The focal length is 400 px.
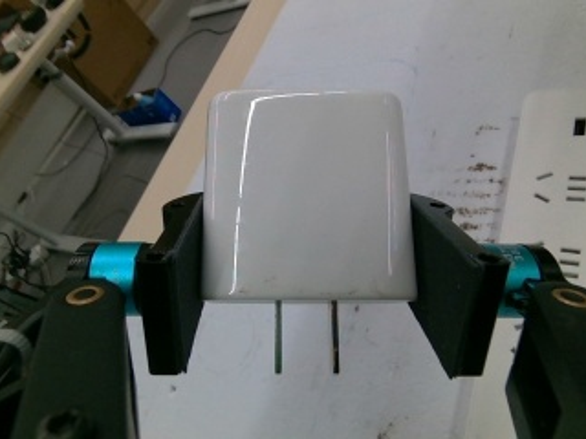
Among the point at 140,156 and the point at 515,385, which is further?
the point at 140,156

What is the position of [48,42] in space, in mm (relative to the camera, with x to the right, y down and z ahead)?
(-740, -536, 1150)

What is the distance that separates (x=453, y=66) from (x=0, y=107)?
116.5 cm

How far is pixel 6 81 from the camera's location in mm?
1071

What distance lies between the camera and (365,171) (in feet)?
0.320

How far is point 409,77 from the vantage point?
342 mm

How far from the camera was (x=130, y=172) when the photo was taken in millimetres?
1687

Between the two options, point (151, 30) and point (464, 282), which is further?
point (151, 30)

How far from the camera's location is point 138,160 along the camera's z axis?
1.707 metres

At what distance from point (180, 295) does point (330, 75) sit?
35.2cm

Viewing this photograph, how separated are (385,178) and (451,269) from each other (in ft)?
0.092

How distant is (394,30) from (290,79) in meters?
0.109

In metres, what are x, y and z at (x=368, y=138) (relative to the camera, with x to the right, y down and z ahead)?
(0.019, -0.020, 0.100)

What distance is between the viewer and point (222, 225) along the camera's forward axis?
93 mm

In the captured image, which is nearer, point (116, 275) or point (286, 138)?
point (116, 275)

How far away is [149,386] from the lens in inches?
11.85

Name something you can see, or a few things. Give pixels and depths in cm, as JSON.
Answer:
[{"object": "white charger plug", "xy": [308, 196], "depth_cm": 9.6}]

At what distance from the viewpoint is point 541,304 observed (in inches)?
2.71
